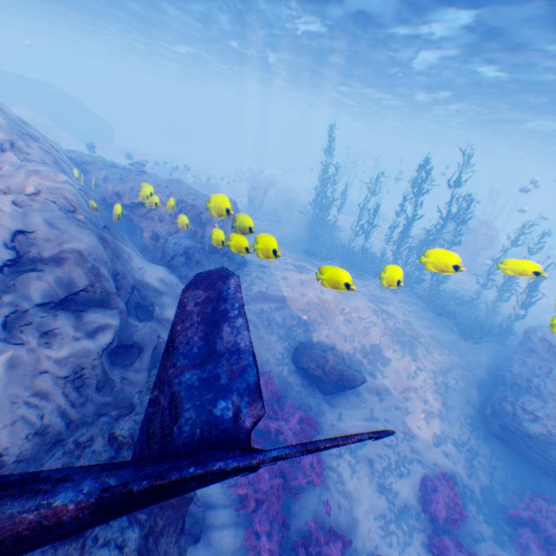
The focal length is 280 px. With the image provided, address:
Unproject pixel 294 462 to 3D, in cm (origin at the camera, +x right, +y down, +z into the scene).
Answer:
(49, 536, 807)

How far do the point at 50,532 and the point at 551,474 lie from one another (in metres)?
13.8

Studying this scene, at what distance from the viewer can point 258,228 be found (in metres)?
20.7

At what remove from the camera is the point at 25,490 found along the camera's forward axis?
260 centimetres

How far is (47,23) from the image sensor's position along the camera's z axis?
108 feet

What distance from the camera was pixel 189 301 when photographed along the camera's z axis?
4160mm

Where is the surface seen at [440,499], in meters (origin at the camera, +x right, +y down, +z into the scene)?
(4.78, 6.52, 8.20)

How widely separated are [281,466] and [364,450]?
2.92 m

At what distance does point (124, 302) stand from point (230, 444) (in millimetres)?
5475

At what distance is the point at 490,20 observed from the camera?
11445mm

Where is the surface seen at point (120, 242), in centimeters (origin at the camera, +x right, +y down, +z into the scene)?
(-488, -109, 860)

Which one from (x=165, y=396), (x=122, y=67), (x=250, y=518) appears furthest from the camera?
(x=122, y=67)

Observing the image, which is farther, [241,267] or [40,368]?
[241,267]

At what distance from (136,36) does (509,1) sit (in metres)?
32.6

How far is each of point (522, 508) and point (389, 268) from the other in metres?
9.86

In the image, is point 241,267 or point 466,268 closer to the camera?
point 241,267

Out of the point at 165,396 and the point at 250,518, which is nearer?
the point at 165,396

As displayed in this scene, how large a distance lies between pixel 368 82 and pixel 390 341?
2359 centimetres

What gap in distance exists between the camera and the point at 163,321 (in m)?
8.01

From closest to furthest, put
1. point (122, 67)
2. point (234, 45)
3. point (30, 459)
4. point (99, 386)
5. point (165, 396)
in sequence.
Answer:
1. point (165, 396)
2. point (30, 459)
3. point (99, 386)
4. point (234, 45)
5. point (122, 67)

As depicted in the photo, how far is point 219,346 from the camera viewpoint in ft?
12.0

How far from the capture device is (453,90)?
21.0 meters

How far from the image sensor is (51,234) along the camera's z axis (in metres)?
5.83
